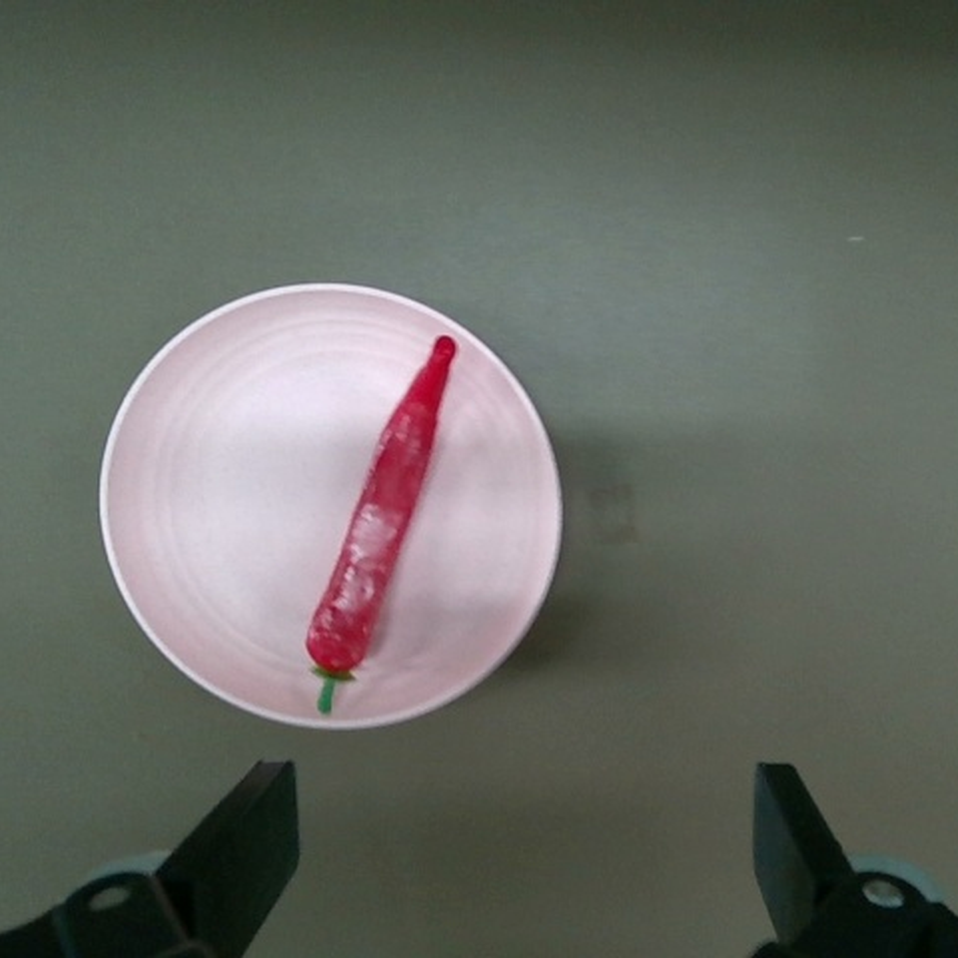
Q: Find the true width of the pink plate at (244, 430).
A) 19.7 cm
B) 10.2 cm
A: A)
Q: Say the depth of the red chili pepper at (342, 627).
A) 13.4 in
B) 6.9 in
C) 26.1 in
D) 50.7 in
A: A)
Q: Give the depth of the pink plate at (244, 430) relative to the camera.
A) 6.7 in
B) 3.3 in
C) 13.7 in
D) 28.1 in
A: C)
